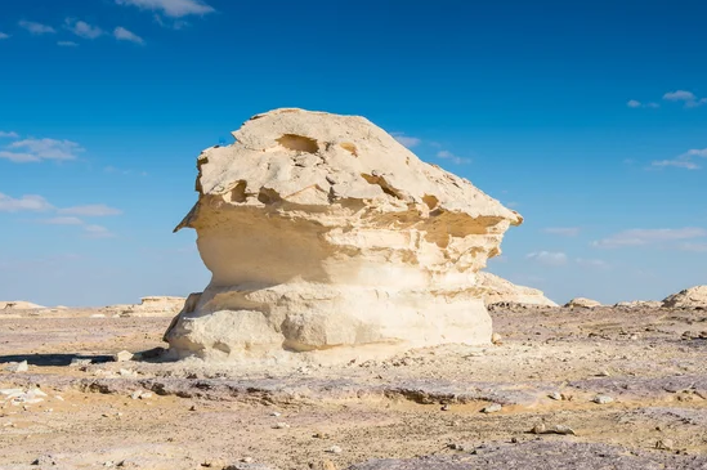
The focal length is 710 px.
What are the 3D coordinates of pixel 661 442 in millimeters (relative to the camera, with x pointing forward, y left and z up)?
(5812, -2512, -1692)

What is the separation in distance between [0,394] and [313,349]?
402 cm

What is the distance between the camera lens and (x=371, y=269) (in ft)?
34.6

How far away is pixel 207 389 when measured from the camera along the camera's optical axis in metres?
8.46

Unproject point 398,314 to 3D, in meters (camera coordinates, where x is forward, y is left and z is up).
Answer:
(10.49, -0.66, -1.17)

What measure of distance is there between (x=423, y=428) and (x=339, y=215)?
3933 millimetres

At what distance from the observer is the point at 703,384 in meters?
7.93

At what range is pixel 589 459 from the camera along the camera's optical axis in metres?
5.33

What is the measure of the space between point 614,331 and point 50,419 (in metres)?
12.5

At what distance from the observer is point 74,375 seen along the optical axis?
10.2 meters

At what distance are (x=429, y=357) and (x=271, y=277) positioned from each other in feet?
8.43

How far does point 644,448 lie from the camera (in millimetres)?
5671

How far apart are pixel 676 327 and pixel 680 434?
11424mm

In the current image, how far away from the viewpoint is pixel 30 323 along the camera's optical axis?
2551 centimetres

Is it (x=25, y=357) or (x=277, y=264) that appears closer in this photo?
(x=277, y=264)

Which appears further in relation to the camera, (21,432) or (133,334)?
(133,334)

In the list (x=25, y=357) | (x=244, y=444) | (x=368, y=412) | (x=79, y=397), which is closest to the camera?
(x=244, y=444)

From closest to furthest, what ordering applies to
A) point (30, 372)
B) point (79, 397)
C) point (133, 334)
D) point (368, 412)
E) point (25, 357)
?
point (368, 412), point (79, 397), point (30, 372), point (25, 357), point (133, 334)

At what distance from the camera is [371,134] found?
37.3 feet

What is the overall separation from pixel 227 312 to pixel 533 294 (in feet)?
82.5

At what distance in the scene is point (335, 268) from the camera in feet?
33.7

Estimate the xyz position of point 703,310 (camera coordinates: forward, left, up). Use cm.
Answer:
(2193, -1077, -234)
